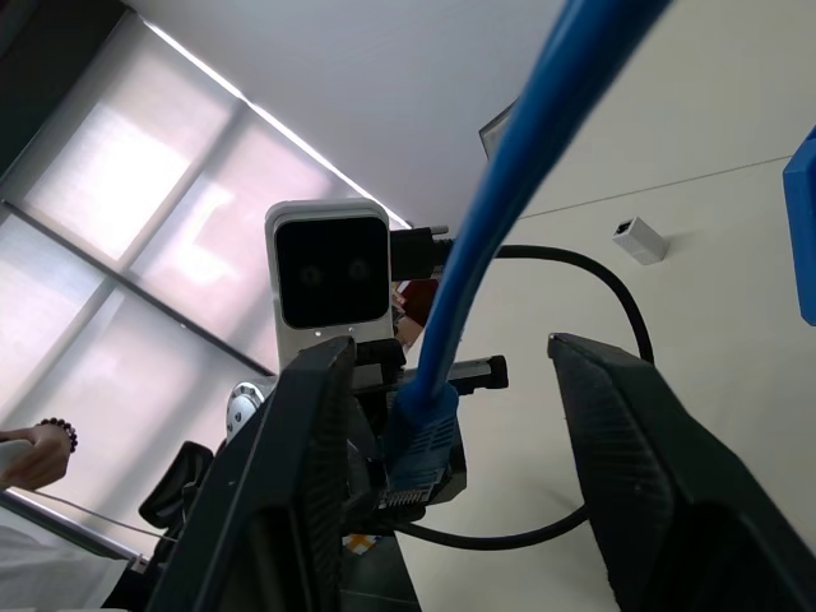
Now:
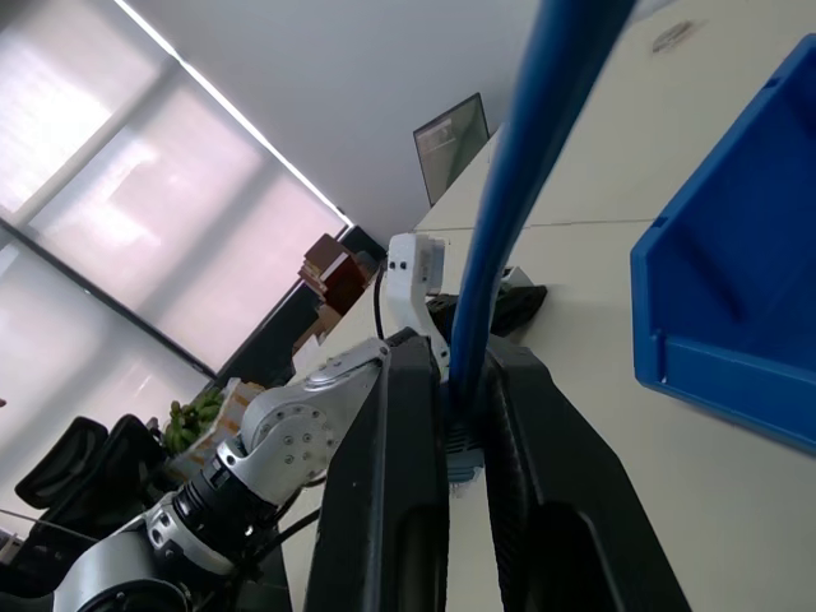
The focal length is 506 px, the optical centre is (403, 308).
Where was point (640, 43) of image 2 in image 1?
out of view
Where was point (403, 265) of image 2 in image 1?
moved
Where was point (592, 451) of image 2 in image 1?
on the gripper
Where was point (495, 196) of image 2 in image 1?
on the gripper
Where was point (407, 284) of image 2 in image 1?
moved
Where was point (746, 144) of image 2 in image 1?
out of view
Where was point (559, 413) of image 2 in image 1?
on the gripper
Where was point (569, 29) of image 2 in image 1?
on the gripper
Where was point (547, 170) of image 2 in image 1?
on the gripper
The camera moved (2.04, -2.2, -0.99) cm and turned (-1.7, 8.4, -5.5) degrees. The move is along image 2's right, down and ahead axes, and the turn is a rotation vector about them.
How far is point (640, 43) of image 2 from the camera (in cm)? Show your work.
Match in image 1: out of view, so can't triangulate
Depth by eye ≈ 60.4 cm
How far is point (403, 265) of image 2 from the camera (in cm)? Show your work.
Match in image 1: it moved, so can't triangulate
Depth by eye ≈ 33.7 cm
